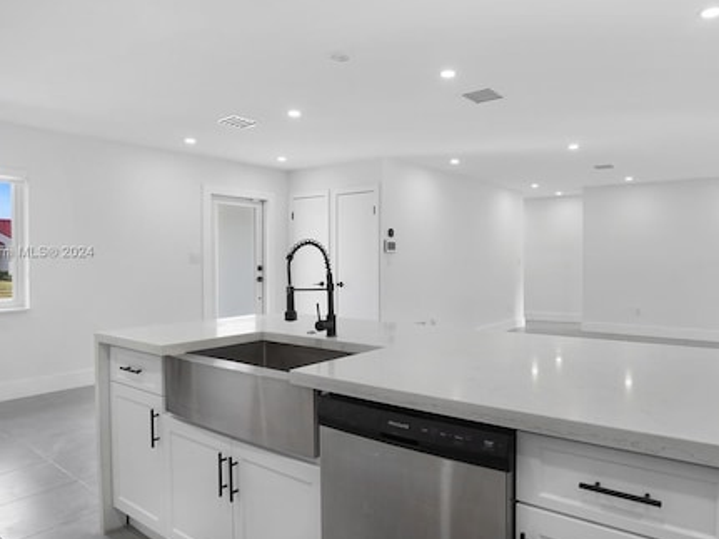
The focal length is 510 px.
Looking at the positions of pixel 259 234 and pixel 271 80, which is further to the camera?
pixel 259 234

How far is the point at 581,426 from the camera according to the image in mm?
1048

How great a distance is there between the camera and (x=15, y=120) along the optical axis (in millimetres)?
4785

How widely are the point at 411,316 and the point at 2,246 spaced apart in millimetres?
4302

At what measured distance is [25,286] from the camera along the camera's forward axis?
504cm

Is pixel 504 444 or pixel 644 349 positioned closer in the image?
pixel 504 444

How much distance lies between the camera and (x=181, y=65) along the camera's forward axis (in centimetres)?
329

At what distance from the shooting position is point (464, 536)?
124 centimetres

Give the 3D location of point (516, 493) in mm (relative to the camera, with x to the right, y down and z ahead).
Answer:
(373, 527, 1184)

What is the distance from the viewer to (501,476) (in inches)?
46.2

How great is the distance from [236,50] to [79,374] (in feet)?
12.5

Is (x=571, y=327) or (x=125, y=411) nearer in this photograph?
(x=125, y=411)

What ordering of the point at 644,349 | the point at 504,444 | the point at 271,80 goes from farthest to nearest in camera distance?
the point at 271,80
the point at 644,349
the point at 504,444

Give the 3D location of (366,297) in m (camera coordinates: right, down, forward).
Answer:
(0.11, 0.35, 6.48)

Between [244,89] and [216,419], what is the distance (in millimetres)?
2578

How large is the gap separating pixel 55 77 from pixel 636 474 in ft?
13.1

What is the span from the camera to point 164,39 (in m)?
2.88

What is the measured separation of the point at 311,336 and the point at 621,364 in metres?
1.24

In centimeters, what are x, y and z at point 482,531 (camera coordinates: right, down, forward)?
(30, 62, 121)

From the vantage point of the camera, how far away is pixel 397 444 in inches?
53.5

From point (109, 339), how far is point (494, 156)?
186 inches

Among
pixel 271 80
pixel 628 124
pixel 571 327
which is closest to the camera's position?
pixel 271 80

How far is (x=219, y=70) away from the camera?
3350mm
